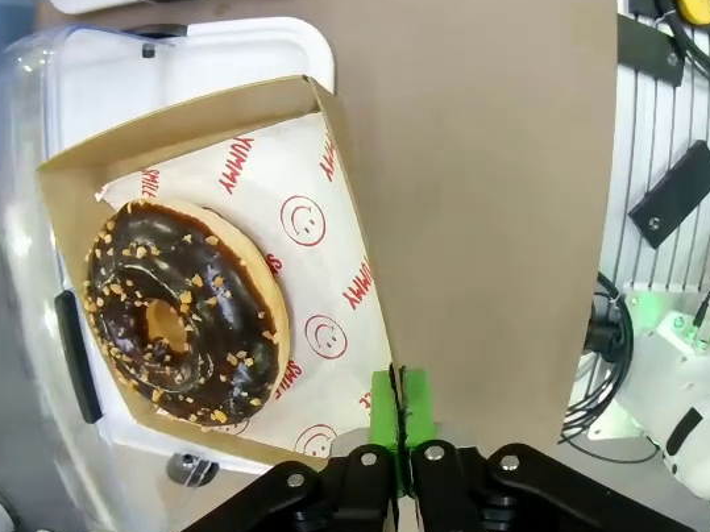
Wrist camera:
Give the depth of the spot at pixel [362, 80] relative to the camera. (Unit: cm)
Somewhere near 38.5 centimeters.

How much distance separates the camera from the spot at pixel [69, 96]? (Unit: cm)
40.3 centimeters, roughly.

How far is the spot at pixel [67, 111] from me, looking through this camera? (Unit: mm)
409 millimeters from the camera.

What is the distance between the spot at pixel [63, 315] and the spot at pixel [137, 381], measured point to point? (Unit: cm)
Estimated: 12.0 centimeters.

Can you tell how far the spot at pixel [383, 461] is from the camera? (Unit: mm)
The spot at pixel [383, 461] sits about 103 millimeters away.

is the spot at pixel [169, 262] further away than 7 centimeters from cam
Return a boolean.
True

